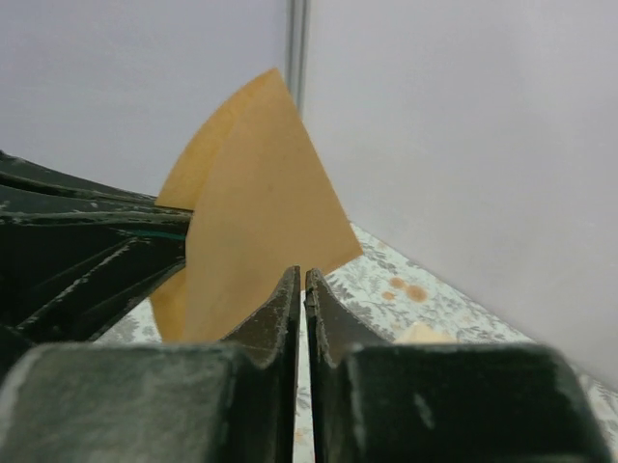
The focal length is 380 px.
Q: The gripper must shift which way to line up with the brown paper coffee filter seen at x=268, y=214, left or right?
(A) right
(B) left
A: (B) left
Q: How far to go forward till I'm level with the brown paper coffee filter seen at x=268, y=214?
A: 2.2 centimetres
